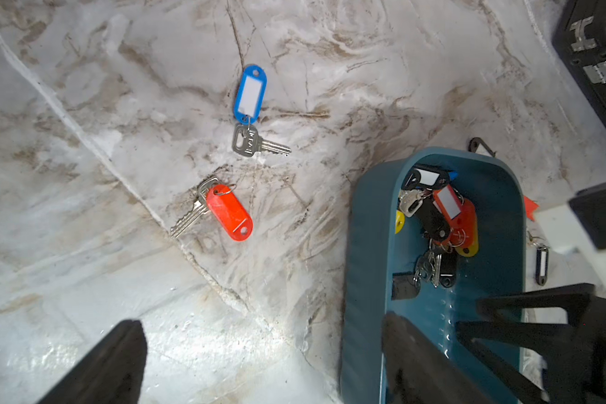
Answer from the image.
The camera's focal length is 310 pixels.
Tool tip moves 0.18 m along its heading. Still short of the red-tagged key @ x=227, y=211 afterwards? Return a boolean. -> False
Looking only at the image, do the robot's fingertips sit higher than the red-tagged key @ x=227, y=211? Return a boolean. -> False
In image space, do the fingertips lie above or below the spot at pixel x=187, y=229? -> Below
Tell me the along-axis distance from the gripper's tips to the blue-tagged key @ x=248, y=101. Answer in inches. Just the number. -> 7.1
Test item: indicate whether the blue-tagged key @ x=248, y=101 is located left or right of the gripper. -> left
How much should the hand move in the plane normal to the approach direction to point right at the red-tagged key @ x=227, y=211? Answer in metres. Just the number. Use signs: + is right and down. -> [-0.029, 0.054]
